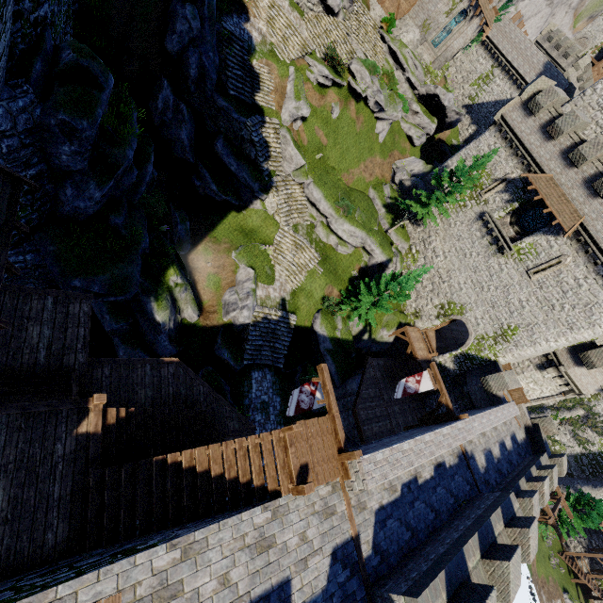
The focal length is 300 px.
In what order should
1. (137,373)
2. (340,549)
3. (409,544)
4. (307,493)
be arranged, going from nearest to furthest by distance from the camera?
(307,493), (340,549), (409,544), (137,373)

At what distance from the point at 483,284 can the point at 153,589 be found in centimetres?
2874

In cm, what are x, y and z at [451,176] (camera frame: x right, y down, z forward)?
(1338, -1111, 2684)

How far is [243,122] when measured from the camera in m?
20.6

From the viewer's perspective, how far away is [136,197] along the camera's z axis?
15.5 m

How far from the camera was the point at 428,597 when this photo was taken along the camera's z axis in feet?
27.9

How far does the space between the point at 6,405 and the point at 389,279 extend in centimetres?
2224

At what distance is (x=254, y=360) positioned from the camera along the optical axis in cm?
2155

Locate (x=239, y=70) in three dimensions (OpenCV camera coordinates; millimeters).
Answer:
(-4218, -15811, 20609)

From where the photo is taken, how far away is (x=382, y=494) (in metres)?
11.4

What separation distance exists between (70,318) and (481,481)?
21.3 meters

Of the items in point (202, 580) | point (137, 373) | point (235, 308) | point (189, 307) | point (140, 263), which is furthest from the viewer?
point (235, 308)

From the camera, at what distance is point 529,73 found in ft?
122

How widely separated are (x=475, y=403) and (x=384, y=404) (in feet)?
24.7

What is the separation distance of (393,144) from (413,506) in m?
34.0

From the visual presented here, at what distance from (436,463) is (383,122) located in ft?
101

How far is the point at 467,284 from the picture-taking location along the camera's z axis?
89.8 ft

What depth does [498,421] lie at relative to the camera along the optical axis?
19.5m

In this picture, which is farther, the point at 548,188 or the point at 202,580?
the point at 548,188

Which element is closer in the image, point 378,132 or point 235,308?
point 235,308

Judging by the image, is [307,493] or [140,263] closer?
[307,493]

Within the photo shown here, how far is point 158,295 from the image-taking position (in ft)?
53.3

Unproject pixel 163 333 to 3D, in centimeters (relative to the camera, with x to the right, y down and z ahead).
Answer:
(-770, 176, 1683)
